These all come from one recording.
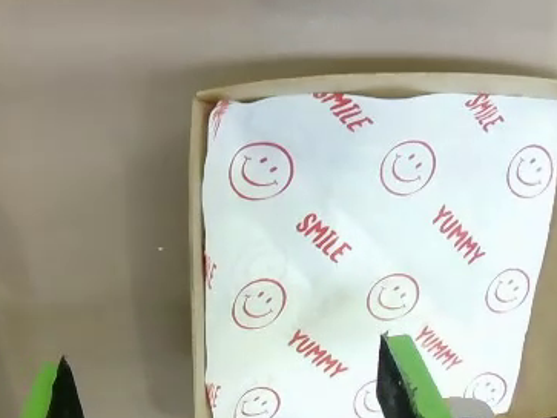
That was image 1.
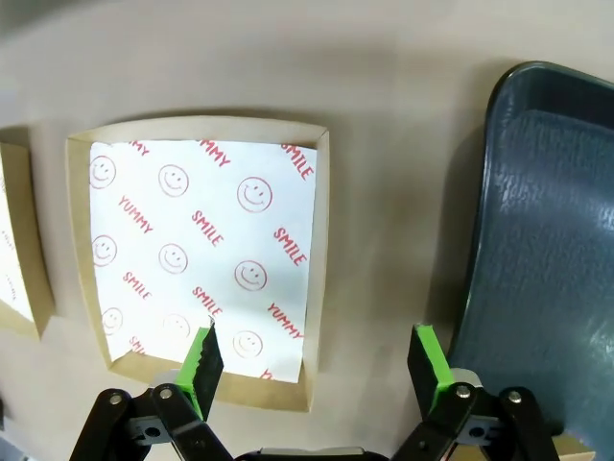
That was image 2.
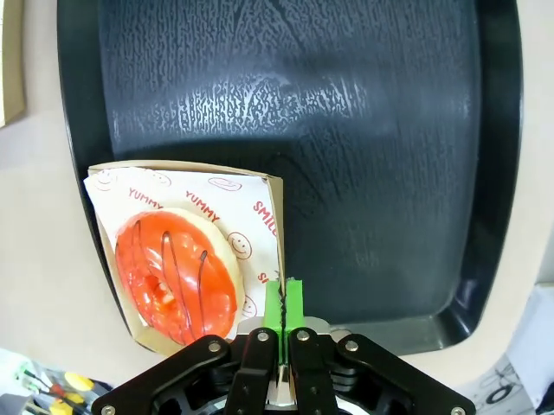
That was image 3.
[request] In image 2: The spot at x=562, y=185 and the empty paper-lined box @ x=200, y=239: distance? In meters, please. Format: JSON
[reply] {"estimate_m": 0.194}
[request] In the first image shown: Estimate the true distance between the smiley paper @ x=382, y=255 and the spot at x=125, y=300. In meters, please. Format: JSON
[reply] {"estimate_m": 0.082}
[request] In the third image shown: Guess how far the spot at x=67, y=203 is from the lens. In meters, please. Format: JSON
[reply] {"estimate_m": 0.223}
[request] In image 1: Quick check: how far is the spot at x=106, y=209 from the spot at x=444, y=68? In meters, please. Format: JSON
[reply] {"estimate_m": 0.108}
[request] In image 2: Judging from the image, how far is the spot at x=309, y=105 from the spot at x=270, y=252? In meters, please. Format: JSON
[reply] {"estimate_m": 0.076}
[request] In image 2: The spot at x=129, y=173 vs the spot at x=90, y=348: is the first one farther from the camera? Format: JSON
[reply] {"estimate": false}
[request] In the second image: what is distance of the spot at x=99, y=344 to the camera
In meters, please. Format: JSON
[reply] {"estimate_m": 0.180}
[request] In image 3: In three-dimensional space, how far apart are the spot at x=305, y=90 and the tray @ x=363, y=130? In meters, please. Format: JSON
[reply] {"estimate_m": 0.043}
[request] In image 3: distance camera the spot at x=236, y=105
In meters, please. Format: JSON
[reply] {"estimate_m": 0.182}
